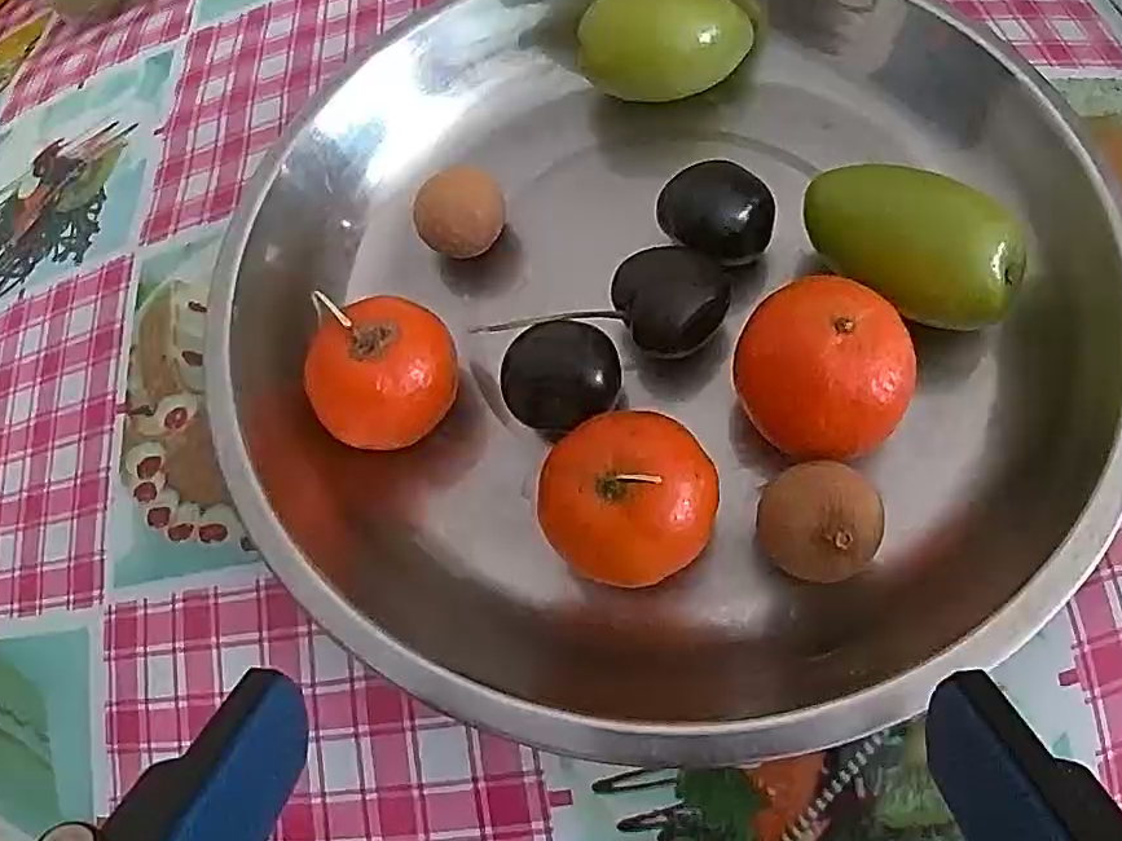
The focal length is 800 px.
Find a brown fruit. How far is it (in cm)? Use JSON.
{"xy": [819, 516], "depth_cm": 15.4}
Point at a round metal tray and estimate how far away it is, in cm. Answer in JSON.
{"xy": [1006, 475], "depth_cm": 16.8}
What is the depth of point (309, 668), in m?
0.178
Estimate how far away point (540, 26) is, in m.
0.224
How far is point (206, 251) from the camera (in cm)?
22.9
